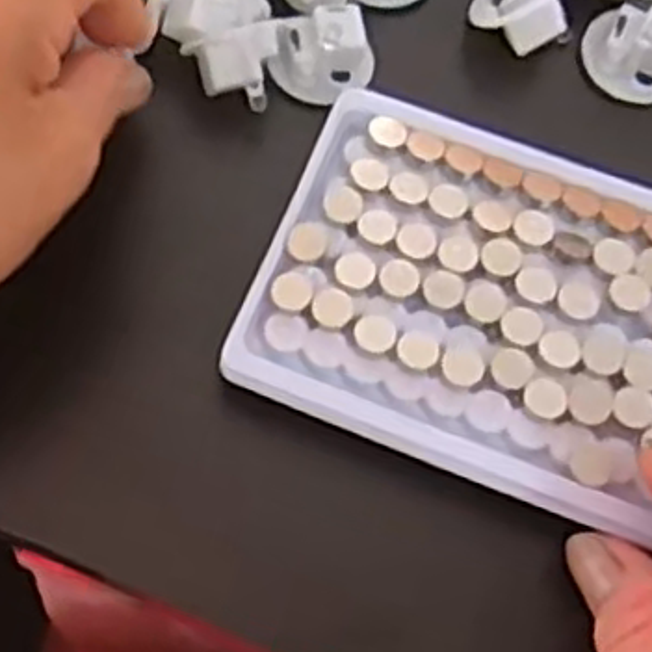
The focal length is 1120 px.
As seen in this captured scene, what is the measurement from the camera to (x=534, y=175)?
329mm

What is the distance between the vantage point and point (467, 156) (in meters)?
0.331

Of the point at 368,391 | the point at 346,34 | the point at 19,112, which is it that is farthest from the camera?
the point at 346,34

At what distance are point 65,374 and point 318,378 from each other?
0.340ft

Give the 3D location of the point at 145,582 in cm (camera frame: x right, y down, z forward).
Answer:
(-6.0, 8.5, 36.5)

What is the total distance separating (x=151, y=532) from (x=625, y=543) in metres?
0.155

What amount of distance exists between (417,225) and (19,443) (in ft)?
0.486

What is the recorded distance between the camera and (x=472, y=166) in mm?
331

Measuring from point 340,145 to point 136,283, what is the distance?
0.084m

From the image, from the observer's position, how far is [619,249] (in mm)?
323

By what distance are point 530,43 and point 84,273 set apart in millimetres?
157

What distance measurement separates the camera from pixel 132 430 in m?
0.368

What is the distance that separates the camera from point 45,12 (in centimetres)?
24.8

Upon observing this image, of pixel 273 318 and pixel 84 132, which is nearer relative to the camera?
pixel 84 132

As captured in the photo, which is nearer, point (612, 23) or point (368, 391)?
point (368, 391)

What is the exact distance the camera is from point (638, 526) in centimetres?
29.4

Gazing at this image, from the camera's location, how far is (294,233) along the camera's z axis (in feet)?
1.031

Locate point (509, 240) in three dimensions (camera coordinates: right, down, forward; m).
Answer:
(0.050, -0.023, 0.320)

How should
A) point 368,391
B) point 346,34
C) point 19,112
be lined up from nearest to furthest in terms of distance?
point 19,112
point 368,391
point 346,34

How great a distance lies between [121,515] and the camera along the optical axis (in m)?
0.367

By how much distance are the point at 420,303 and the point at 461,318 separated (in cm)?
1.2

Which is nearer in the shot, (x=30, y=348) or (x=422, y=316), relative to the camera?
(x=422, y=316)

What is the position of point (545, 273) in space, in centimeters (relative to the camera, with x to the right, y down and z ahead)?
(5.9, -1.4, 31.6)
